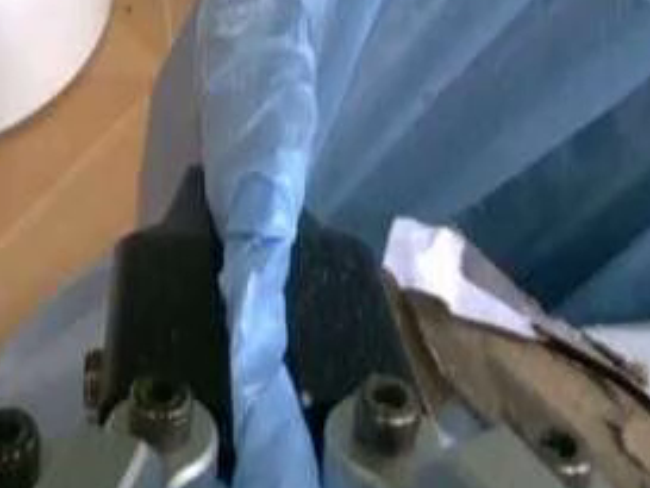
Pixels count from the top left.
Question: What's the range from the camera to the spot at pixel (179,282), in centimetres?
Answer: about 10.6 centimetres

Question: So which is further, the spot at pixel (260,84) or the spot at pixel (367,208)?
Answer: the spot at pixel (367,208)

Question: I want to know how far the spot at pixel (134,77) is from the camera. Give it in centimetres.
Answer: about 61.0 centimetres

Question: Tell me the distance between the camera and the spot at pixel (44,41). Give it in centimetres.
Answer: about 51.8 centimetres

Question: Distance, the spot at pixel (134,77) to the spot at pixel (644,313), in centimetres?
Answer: about 44.8 centimetres

